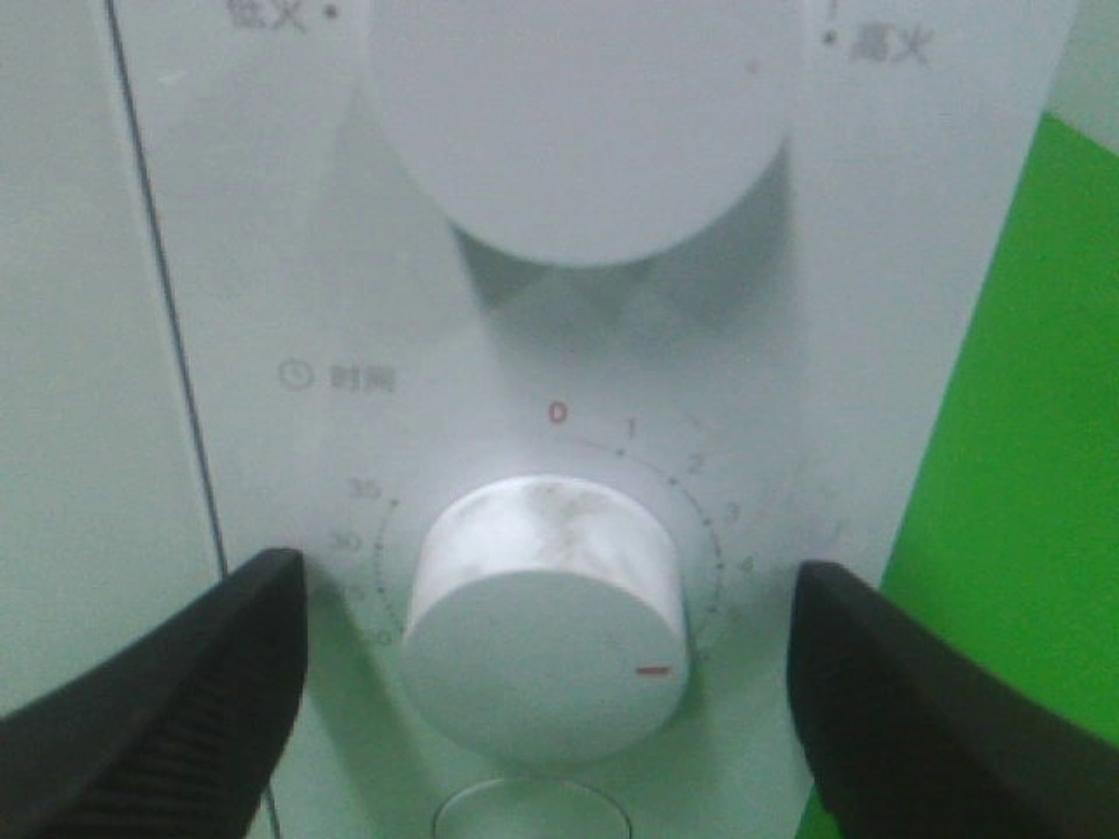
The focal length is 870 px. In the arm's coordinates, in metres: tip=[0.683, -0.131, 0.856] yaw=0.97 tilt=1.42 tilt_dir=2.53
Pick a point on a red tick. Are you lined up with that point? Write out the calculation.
Red tick: at (656, 670)
Where the gripper would land if lowered vertically: (561, 613)
Error right in the picture: about 0.011 m
Error up in the picture: about -0.009 m
Picture right, in the arm's axes = (cos(yaw), sin(yaw)) = (cos(0.97), sin(0.97)) = (0.565, 0.825)
Picture up, in the arm's axes = (-sin(yaw), cos(yaw)) = (-0.825, 0.565)
Move = error right * picture right + error up * picture up = 0.011 * (0.565, 0.825) + (-0.009) * (-0.825, 0.565) = (0.014, 0.004) m
Target = tip + move = (0.683, -0.131) + (0.014, 0.004) = (0.697, -0.127) m
Distance to move = sqrt(0.014^2 + 0.004^2) = 0.015 m
Lined up (within 0.02 m)? 0.015 < 0.02, so yes
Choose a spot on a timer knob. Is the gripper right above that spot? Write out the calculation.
Timer knob: at (546, 612)
Where the gripper would land if lowered vertically: (561, 613)
Error right in the picture: about -0.003 m
Error up in the picture: about -0.009 m
Picture right, in the arm's axes = (cos(yaw), sin(yaw)) = (cos(0.97), sin(0.97)) = (0.565, 0.825)
Picture up, in the arm's axes = (-sin(yaw), cos(yaw)) = (-0.825, 0.565)
Move = error right * picture right + error up * picture up = -0.003 * (0.565, 0.825) + (-0.009) * (-0.825, 0.565) = (0.006, -0.008) m
Target = tip + move = (0.683, -0.131) + (0.006, -0.008) = (0.689, -0.139) m
Distance to move = sqrt(0.006^2 + (-0.008)^2) = 0.010 m
Lined up (within 0.02 m)? 0.010 < 0.02, so yes
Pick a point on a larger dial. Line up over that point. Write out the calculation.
Larger dial: at (577, 123)
Where the gripper would land if lowered vertically: (561, 613)
Error right in the picture: about -0.003 m
Error up in the picture: about -0.011 m (as if seen from straight overhead; perspective puts the point's pixel above the landing spot)
Picture right, in the arm's axes = (cos(yaw), sin(yaw)) = (cos(0.97), sin(0.97)) = (0.565, 0.825)
Picture up, in the arm's axes = (-sin(yaw), cos(yaw)) = (-0.825, 0.565)
Move = error right * picture right + error up * picture up = -0.003 * (0.565, 0.825) + (-0.011) * (-0.825, 0.565) = (0.007, -0.009) m
Target = tip + move = (0.683, -0.131) + (0.007, -0.009) = (0.690, -0.140) m
Distance to move = sqrt(0.007^2 + (-0.009)^2) = 0.011 m
Lined up before moving (within 0.02 m)? 0.011 < 0.02, so yes
